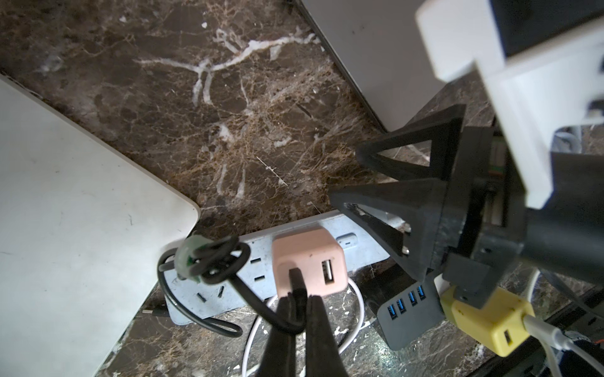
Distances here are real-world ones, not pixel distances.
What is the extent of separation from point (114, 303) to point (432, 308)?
0.856 ft

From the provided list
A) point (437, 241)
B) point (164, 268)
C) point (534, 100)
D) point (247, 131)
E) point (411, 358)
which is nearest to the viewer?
point (534, 100)

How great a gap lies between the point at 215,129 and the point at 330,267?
0.131 metres

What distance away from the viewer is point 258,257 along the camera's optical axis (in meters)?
0.158

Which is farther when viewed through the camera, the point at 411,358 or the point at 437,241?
the point at 411,358

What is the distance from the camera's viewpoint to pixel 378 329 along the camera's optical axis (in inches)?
7.68

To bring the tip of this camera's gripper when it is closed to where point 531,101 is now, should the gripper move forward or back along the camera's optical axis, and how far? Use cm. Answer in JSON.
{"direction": "back", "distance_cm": 2.3}

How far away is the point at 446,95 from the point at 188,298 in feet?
0.919

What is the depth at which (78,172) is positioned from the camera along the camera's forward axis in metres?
0.142

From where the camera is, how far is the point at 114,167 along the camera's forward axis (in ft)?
0.480

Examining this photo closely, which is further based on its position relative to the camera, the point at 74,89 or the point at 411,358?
the point at 411,358

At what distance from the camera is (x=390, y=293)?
7.44 inches

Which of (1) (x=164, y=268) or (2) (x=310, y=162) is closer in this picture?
(1) (x=164, y=268)

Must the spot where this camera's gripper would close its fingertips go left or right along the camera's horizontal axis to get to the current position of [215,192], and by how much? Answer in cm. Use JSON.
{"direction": "left", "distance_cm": 6.9}

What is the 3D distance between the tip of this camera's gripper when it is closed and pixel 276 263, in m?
0.024

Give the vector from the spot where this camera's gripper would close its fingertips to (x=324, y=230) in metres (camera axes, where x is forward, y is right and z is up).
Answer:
(0.046, 0.017, 0.024)

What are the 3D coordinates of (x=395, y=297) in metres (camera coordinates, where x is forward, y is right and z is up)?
(0.185, 0.085, -0.090)

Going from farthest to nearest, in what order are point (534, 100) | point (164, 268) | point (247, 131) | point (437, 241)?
point (247, 131), point (164, 268), point (437, 241), point (534, 100)

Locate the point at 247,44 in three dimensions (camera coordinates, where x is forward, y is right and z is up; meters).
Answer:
(0.169, -0.042, 0.108)

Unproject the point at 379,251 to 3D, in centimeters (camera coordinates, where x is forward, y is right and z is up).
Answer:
(17.8, 6.8, -5.0)

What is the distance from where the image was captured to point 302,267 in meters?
0.112

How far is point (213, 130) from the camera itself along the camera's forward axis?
0.557 feet

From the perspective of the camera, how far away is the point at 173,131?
16.4cm

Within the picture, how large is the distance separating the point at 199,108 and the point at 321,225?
0.129 meters

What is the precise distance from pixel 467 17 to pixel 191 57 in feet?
0.562

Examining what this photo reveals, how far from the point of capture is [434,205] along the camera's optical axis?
0.096 m
